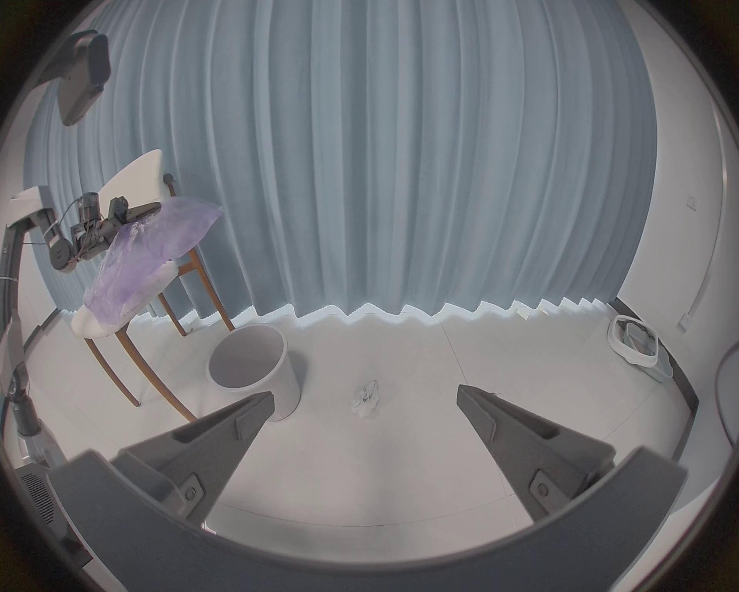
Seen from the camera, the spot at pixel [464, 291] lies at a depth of 87.5cm.
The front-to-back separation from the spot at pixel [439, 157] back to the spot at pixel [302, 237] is 15.0cm.
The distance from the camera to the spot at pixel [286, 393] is 49.1cm.
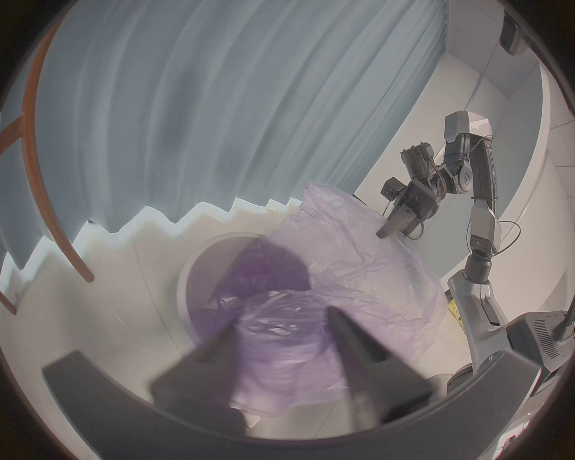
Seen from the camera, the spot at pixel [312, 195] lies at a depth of 23.6cm.
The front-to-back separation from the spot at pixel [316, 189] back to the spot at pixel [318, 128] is 43.9cm.
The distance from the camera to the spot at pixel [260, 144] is 59.2cm.
